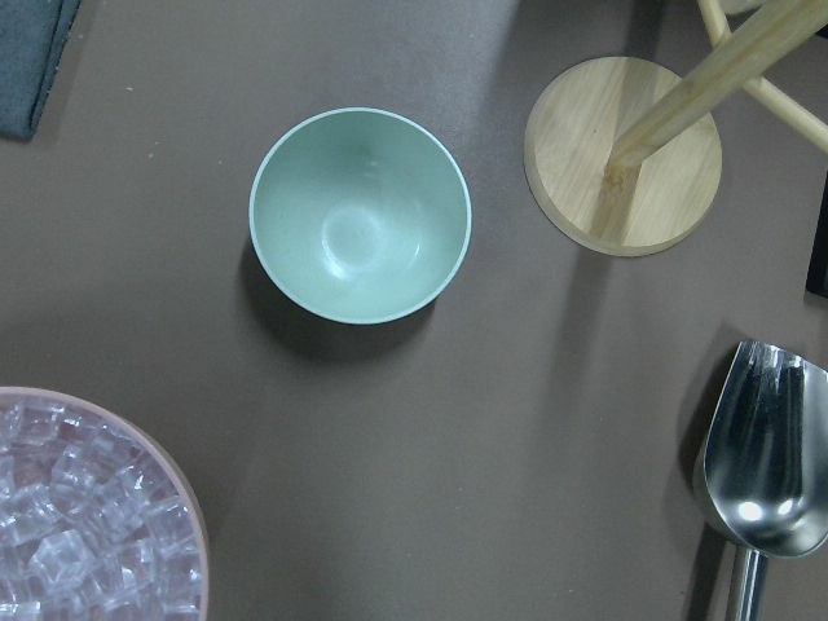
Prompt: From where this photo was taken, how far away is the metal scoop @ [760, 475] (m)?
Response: That's 0.40 m.

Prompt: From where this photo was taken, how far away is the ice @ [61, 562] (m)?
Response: That's 0.32 m.

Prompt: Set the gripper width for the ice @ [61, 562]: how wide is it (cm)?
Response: Maybe 3 cm.

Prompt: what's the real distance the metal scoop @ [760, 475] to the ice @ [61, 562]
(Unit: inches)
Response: 17 in

